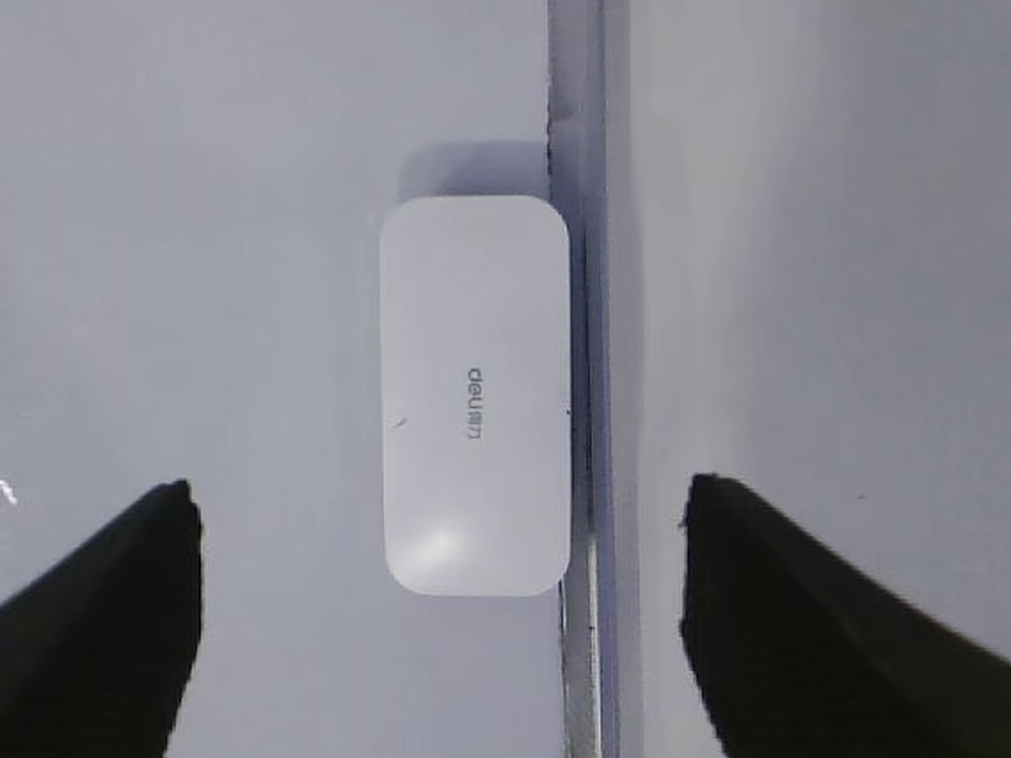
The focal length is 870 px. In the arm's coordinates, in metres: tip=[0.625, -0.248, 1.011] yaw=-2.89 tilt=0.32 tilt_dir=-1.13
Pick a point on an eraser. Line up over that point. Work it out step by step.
Eraser: at (475, 396)
Going straight down, the gripper lands at: (459, 381)
Offset right in the picture: about 0.005 m
Offset up in the picture: about -0.004 m
Picture right, in the arm's axes = (cos(yaw), sin(yaw)) = (cos(-2.89), sin(-2.89)) = (-0.969, -0.249)
Picture up, in the arm's axes = (-sin(yaw), cos(yaw)) = (0.249, -0.969)
Move = offset right * picture right + offset up * picture up = 0.005 * (-0.969, -0.249) + (-0.004) * (0.249, -0.969) = (-0.006, 0.003) m
Goal = tip + move = (0.625, -0.248) + (-0.006, 0.003) = (0.619, -0.245) m
Length of the move = sqrt((-0.006)^2 + 0.003^2) = 0.007 m
Already lined up (within 0.02 m)? 0.007 < 0.02, so yes
